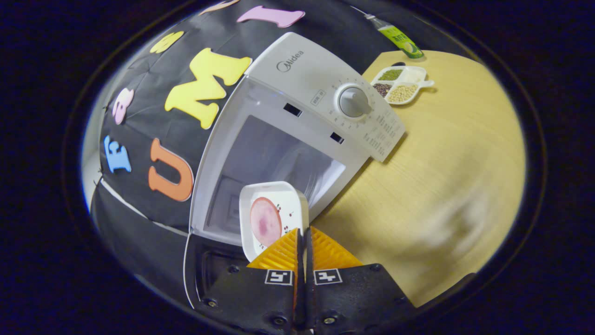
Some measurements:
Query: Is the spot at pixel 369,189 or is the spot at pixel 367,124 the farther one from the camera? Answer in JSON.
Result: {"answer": "spot at pixel 369,189"}
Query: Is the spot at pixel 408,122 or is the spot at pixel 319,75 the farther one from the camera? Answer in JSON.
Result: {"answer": "spot at pixel 408,122"}
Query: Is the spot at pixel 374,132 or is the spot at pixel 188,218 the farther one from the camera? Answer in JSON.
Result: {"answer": "spot at pixel 188,218"}
